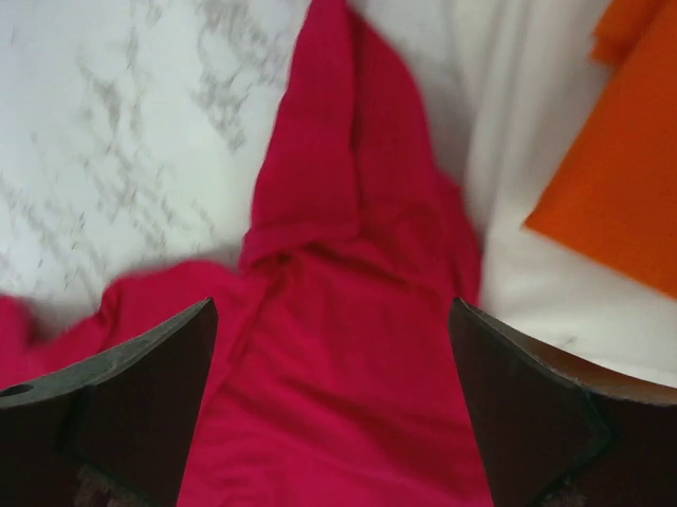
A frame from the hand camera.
Please compare the cream-white shirt near (508, 127) and the spot at pixel (614, 24) and say which is nearer to the camera.
spot at pixel (614, 24)
What is the depth value of the spot at pixel (507, 220) in cm? Number only.
18.4
Compute the norm of the vector from the cream-white shirt near (508, 127) to the spot at pixel (582, 467). (Unit: cm) Number only.
14.4
From the camera, how far is the spot at pixel (504, 308) in cm? Number only.
19.6
checking depth order, the spot at pixel (582, 467) or the spot at pixel (234, 297) nearer the camera?
spot at pixel (582, 467)
